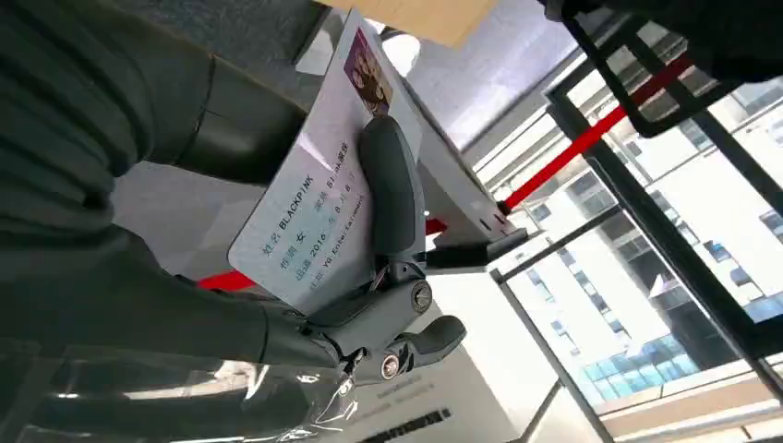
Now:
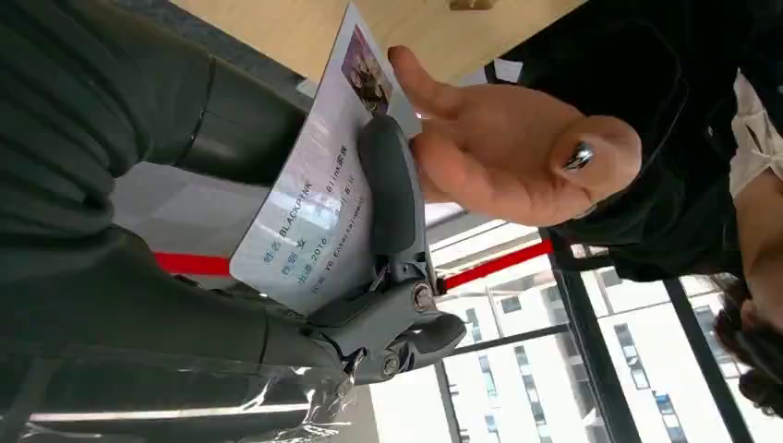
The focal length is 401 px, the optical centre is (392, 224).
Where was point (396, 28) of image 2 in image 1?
out of view
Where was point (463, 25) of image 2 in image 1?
out of view
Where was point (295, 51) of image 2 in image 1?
out of view
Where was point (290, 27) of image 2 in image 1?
out of view
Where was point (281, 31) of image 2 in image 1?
out of view
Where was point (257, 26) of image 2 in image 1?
out of view
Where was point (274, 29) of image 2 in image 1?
out of view
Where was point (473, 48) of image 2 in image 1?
out of view
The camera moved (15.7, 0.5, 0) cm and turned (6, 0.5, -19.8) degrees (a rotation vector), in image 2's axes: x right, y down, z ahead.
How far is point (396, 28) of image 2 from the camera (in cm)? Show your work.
In image 1: out of view, so can't triangulate
Estimated depth ~ 46.6 cm
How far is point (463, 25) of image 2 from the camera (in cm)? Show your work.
In image 1: out of view, so can't triangulate
Estimated depth ~ 48.7 cm
